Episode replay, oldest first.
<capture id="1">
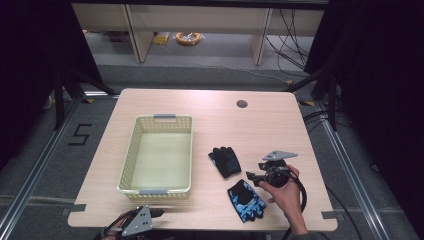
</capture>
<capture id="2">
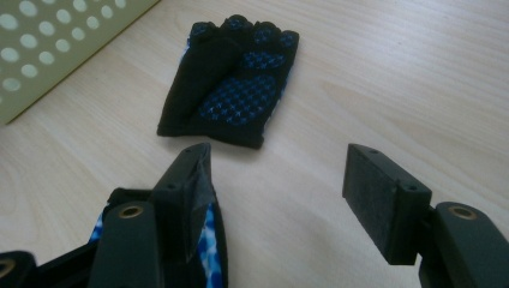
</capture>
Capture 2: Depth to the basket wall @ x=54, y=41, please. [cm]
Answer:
19.5 centimetres
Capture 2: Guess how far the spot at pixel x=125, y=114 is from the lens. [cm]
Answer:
19.5 centimetres
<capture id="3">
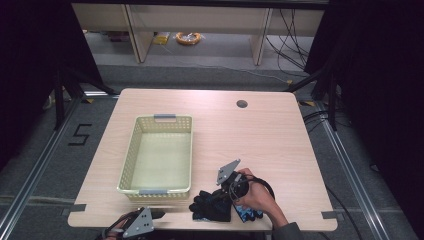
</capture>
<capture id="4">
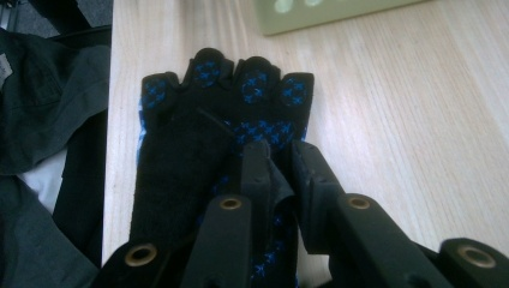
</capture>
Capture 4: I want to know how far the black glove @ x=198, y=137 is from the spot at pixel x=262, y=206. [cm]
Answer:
5.6 centimetres
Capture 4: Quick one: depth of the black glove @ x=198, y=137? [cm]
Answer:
11.8 centimetres
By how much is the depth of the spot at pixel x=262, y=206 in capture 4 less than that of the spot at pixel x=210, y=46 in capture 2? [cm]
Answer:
12.1 centimetres
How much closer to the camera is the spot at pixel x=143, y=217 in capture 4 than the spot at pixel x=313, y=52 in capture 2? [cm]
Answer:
9.4 centimetres
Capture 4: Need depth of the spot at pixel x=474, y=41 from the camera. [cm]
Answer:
13.5 centimetres
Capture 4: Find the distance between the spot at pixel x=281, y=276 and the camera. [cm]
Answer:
8.4 centimetres
